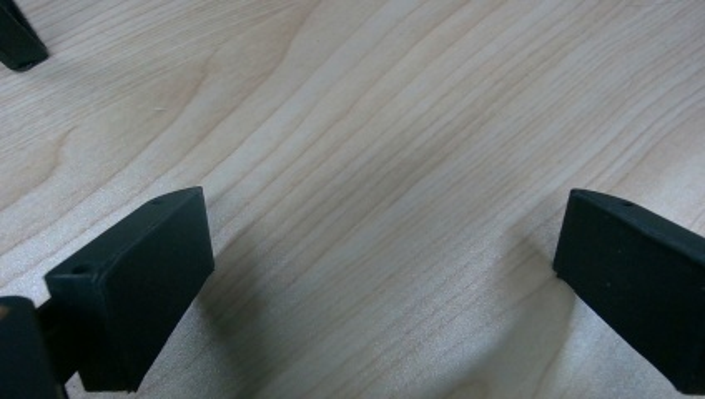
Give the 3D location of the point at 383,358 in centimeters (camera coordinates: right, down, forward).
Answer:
(0.9, 4.2, 9.4)

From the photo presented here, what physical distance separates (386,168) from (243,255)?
52mm

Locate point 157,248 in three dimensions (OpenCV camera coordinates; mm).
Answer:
(-38, 10, 70)

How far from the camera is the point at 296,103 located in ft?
0.43

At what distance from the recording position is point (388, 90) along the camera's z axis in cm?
13.3

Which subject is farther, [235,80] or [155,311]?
[235,80]

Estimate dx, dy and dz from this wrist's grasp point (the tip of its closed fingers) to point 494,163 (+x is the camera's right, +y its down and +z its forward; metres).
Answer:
(0.037, -0.018, 0.007)

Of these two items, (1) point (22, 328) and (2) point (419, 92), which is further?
(2) point (419, 92)

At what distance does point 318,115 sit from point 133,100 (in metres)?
0.07

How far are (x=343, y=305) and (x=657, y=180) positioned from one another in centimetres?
11.0

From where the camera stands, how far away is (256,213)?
0.368 ft

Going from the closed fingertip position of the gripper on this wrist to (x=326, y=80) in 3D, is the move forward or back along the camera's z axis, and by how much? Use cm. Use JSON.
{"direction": "forward", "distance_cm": 2.3}

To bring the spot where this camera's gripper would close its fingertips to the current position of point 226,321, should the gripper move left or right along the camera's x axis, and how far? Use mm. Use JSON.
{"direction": "left", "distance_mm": 45}

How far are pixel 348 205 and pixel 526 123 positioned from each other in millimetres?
70

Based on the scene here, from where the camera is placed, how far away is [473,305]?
10.0cm

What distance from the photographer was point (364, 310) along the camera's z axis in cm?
10.0

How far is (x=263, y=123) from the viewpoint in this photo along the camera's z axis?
12.7cm

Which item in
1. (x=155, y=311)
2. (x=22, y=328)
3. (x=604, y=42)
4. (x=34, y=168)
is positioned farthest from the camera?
(x=604, y=42)

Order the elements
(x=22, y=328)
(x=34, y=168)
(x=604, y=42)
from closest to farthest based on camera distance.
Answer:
(x=22, y=328), (x=34, y=168), (x=604, y=42)

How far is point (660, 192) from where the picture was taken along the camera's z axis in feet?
0.38

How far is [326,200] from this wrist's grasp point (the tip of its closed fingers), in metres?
0.02

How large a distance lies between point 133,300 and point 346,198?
6.6 centimetres

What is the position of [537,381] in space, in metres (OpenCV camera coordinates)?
(0.048, 0.047, 0.092)

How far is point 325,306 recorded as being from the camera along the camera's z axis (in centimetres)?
10.0

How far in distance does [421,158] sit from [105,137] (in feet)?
0.36

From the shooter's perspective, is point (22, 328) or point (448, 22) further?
point (448, 22)

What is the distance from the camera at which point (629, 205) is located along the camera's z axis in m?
0.07
